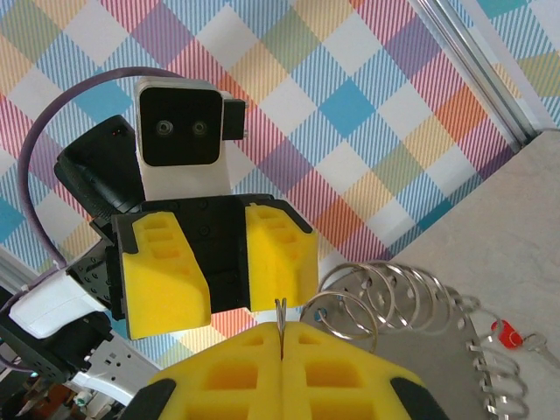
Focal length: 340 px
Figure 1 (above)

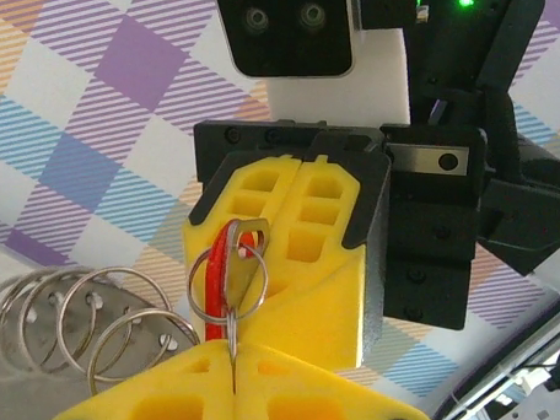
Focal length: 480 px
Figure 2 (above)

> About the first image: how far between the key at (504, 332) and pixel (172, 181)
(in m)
0.459
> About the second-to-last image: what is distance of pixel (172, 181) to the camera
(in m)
0.192
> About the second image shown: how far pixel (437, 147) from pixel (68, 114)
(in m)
0.550
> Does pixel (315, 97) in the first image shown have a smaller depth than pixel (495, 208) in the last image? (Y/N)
N.
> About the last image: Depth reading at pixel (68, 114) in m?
0.595
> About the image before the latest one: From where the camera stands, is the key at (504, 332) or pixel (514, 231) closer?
key at (504, 332)
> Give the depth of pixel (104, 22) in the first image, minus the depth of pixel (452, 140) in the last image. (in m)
0.480
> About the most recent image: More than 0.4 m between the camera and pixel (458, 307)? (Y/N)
N.
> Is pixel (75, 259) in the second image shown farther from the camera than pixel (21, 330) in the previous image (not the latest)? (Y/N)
Y.
